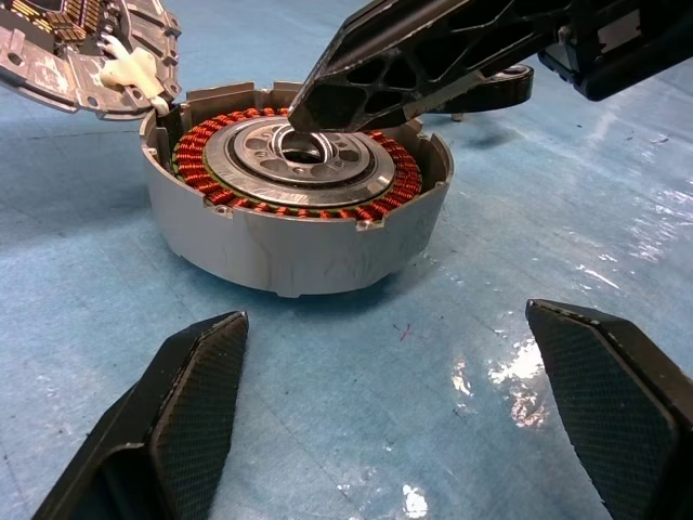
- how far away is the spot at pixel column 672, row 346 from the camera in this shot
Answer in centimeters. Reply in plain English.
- The spot at pixel column 672, row 346 lies at roughly 14.3cm from the camera.
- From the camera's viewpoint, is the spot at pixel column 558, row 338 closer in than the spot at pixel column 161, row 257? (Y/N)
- Y.
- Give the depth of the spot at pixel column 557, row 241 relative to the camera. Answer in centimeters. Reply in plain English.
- The spot at pixel column 557, row 241 lies at roughly 18.0cm from the camera.
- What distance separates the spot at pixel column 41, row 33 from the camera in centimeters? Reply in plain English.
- The depth at the spot at pixel column 41, row 33 is 10.9cm.
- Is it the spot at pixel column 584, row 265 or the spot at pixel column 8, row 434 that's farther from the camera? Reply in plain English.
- Of the spot at pixel column 584, row 265 and the spot at pixel column 8, row 434, the more remote from the camera is the spot at pixel column 584, row 265.
